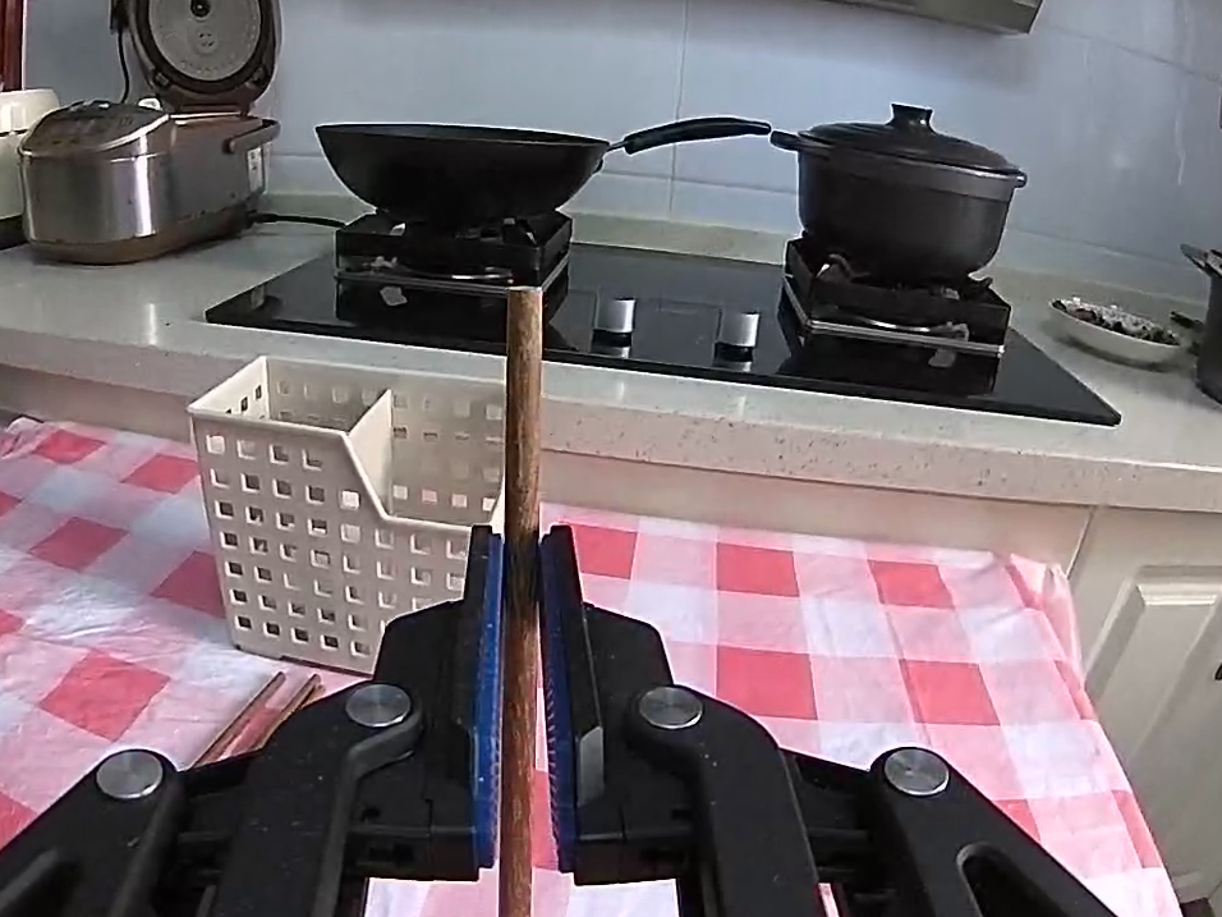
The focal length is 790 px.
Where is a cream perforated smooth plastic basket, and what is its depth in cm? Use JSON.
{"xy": [348, 485], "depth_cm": 34.9}
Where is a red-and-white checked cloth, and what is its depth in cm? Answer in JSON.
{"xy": [99, 549], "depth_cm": 48.1}
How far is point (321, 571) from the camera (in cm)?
37.0
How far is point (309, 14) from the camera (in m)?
1.08
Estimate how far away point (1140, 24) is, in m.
0.82
